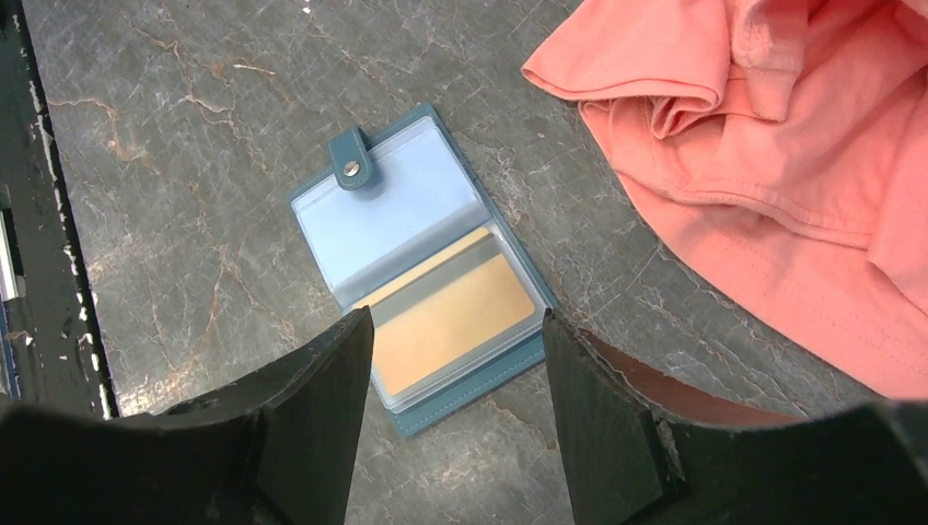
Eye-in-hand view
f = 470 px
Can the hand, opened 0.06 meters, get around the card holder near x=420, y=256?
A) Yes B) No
B
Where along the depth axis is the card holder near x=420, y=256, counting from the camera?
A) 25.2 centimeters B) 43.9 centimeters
A
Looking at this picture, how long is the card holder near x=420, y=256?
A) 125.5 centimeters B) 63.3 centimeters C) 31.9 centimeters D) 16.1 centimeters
D
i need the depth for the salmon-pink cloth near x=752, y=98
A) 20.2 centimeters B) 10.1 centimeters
A
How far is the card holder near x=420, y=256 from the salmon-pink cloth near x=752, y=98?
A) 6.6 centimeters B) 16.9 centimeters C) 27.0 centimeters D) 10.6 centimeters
B
